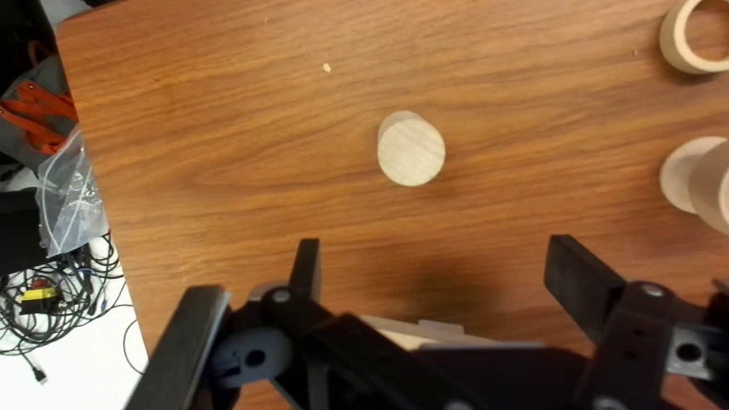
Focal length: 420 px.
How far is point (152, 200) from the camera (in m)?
0.30
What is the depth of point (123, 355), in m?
1.25
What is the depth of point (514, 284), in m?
0.26
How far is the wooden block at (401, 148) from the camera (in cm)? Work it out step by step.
Physical size ≈ 3.1 cm
Opposite edges: (377, 148), (445, 148)
Size in the image = 445 - 377 = 68 px
Distance = focal length × physical size / size in the image = 420 × 3.1 / 68 = 19.1 cm
